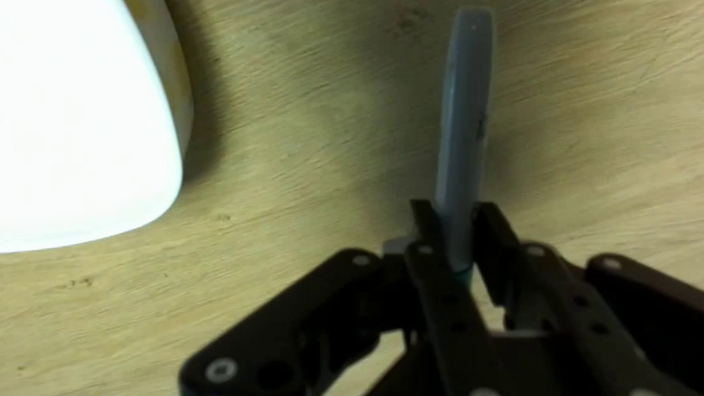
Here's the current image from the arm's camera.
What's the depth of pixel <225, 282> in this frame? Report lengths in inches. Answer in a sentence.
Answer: The camera sees pixel <225, 282> at a depth of 14.1 inches.
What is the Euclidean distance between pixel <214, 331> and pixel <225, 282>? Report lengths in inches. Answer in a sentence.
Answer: Measured in 3D, the distance from pixel <214, 331> to pixel <225, 282> is 2.4 inches.
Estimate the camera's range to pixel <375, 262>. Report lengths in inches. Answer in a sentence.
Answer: Relative to the camera, pixel <375, 262> sits at a depth of 4.7 inches.
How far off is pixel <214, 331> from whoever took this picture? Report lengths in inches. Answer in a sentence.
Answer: Along the camera's viewing axis, pixel <214, 331> is 15.5 inches out.
